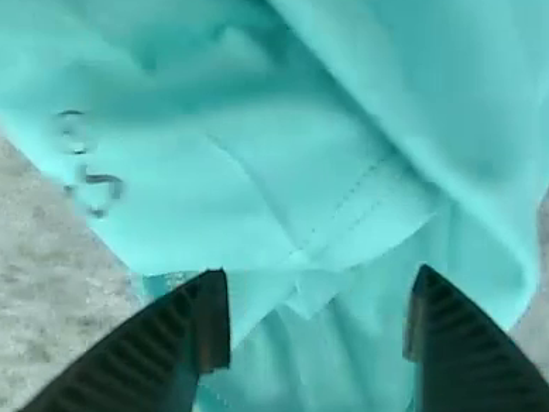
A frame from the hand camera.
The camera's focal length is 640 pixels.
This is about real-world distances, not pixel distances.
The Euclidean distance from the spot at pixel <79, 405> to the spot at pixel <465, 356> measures 5.9 cm.
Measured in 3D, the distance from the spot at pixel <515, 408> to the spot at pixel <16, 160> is 14.3 cm.
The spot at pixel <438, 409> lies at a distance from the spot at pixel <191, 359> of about 4.3 cm.
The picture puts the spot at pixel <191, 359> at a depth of 11.4 cm.
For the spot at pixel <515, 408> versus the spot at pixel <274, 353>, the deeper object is the spot at pixel <274, 353>.
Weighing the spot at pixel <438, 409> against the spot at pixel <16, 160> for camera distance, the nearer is the spot at pixel <438, 409>.
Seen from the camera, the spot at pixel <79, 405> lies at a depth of 9.3 cm.
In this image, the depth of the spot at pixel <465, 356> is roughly 10.4 cm.
